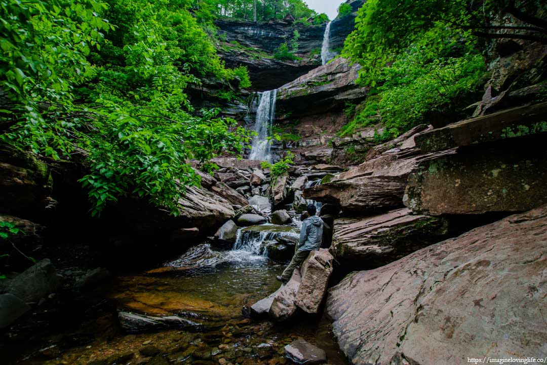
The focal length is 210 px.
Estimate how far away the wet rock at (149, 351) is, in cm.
350.7
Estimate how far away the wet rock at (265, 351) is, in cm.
349.0
